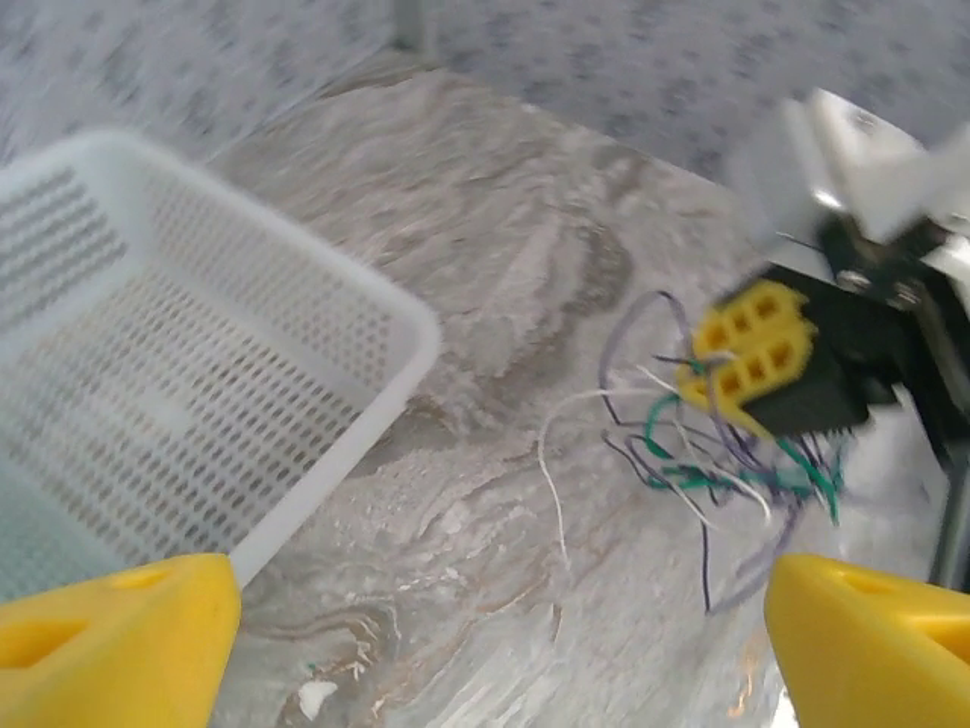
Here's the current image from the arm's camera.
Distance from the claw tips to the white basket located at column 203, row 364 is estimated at forty-three centimetres.
